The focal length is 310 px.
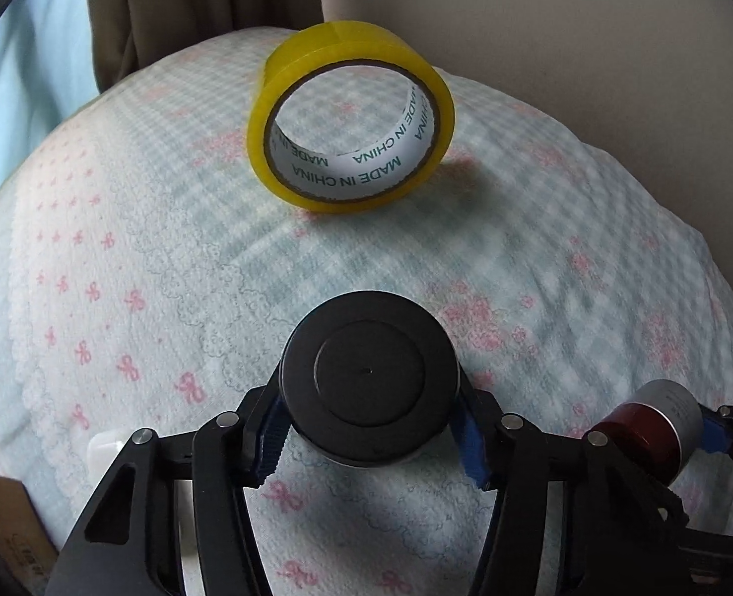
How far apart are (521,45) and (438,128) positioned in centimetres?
38.6

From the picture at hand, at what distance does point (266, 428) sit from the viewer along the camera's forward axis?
0.077 metres

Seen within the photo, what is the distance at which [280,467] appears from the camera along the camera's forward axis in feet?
0.334

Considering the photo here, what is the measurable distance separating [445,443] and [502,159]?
17.9 centimetres

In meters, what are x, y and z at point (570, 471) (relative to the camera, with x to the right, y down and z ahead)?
(0.055, 0.048, 0.060)

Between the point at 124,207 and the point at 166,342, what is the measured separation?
114mm

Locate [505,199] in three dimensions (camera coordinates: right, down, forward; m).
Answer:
(0.083, -0.058, 0.163)

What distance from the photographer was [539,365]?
0.121 metres

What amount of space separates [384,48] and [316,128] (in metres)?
0.116

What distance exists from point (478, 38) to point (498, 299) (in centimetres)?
46.0

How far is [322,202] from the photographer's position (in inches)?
5.85

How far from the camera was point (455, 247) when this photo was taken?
0.147 meters

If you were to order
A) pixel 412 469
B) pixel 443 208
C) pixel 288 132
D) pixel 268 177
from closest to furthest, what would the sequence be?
pixel 412 469
pixel 268 177
pixel 443 208
pixel 288 132

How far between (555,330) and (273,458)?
133 millimetres

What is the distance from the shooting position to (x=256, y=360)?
0.120m

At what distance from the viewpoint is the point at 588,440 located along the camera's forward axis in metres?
0.062

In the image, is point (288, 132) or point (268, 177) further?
point (288, 132)

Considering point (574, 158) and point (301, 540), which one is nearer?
point (301, 540)

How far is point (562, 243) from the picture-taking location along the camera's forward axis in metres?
0.151

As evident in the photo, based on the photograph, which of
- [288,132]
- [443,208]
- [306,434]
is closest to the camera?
[306,434]

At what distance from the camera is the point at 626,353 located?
0.394ft

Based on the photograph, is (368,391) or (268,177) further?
(268,177)

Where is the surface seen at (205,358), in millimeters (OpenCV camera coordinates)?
(-70, 27, 118)
